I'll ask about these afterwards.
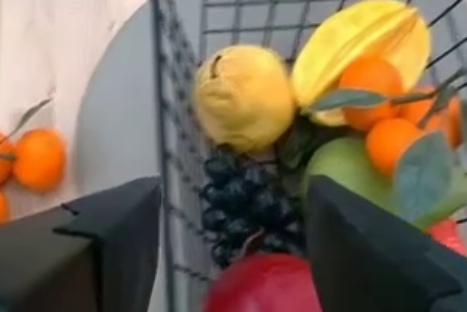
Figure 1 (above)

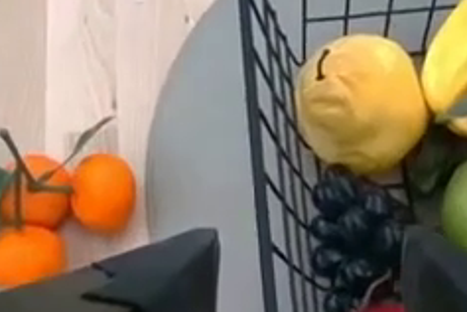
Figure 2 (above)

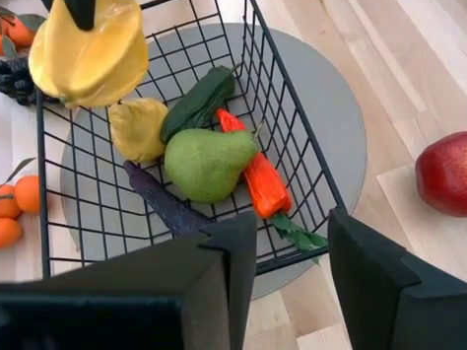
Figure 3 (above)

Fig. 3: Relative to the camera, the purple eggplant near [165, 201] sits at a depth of 33.7 centimetres.
